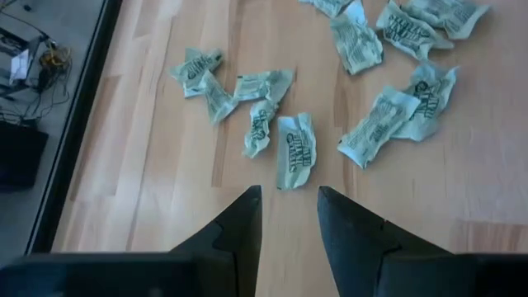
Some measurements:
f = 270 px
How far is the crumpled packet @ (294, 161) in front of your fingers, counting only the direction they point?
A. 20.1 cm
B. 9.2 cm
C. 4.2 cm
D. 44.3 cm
B. 9.2 cm
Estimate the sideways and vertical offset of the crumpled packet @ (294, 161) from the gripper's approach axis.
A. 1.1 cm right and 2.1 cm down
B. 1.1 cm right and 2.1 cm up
A. 1.1 cm right and 2.1 cm down
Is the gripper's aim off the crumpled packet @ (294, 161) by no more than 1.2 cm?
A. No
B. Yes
A. No
